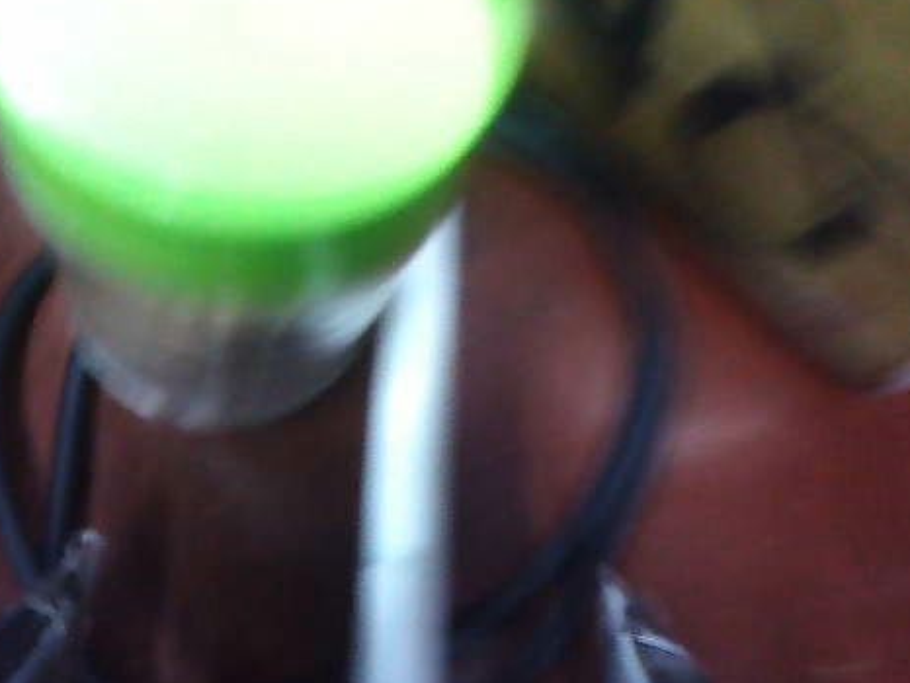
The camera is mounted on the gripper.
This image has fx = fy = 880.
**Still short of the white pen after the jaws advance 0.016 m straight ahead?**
yes

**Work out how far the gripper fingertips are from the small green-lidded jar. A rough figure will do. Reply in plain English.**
The straight-line distance between the gripper tips and the small green-lidded jar is 0.06 m.

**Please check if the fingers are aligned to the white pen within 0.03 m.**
yes

